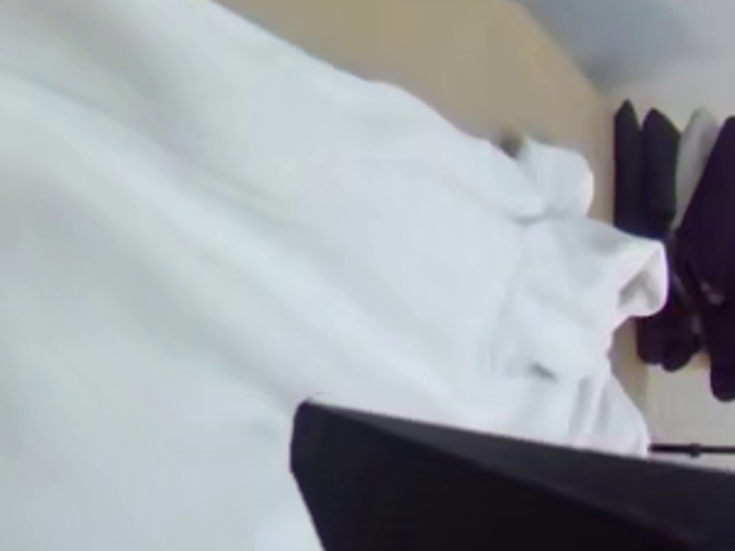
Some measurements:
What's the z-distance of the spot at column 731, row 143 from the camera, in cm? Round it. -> 79 centimeters
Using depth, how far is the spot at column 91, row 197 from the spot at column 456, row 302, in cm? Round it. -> 20 centimeters
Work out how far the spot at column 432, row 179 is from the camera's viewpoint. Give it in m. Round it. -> 0.36 meters
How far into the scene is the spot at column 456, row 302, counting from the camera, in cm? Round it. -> 37 centimeters
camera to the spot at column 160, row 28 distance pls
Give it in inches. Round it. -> 8 inches
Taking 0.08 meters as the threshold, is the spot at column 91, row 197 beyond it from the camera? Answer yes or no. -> yes
